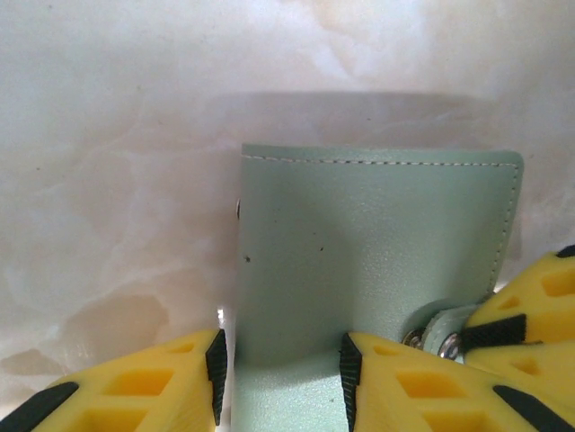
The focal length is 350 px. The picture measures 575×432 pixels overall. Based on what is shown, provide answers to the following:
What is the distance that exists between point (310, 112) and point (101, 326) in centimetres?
7.6

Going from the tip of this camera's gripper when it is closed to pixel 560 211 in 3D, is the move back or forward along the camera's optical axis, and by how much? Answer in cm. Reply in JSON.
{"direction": "forward", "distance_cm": 3.4}

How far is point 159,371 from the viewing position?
7.0 centimetres

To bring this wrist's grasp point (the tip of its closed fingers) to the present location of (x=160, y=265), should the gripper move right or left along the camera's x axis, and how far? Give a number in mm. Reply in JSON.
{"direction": "left", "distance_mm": 32}

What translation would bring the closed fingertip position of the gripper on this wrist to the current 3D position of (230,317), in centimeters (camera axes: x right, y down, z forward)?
(-1.5, -0.7, 0.6)

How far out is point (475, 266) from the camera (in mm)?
97

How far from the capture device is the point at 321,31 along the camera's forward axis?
85 millimetres

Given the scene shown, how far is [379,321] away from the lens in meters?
0.093

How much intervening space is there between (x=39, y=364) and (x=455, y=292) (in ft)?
0.363

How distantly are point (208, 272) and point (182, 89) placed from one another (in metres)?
0.046

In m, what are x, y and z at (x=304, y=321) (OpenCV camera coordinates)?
(0.006, 0.025, 0.088)

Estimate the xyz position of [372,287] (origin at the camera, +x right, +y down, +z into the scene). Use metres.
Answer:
(0.023, 0.017, 0.089)

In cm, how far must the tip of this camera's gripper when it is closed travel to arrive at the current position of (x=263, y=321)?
1.3

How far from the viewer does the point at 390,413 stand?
0.056m

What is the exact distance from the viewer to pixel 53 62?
0.071 meters

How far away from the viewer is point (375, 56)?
91mm

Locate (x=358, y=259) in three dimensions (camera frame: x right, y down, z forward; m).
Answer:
(0.019, 0.010, 0.086)

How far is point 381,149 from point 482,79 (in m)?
0.049

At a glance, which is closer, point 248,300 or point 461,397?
point 461,397

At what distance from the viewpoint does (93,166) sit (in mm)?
79

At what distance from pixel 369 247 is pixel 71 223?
70mm

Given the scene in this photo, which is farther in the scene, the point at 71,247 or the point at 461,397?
the point at 71,247

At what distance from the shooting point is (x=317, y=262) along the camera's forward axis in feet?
0.275

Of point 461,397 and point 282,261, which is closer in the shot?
point 461,397
